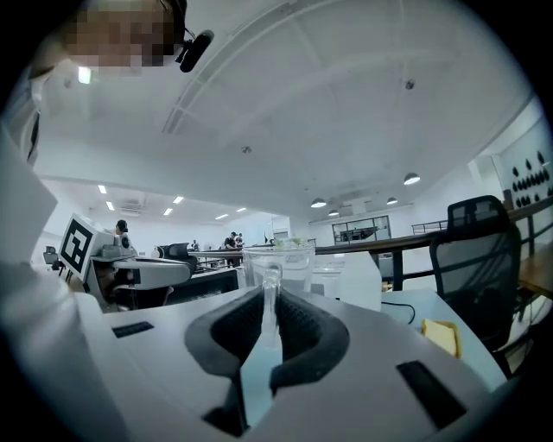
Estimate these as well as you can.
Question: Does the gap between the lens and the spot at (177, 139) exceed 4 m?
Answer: no

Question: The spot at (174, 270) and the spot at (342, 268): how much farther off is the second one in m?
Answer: about 0.14 m

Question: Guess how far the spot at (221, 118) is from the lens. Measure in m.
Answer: about 2.00 m

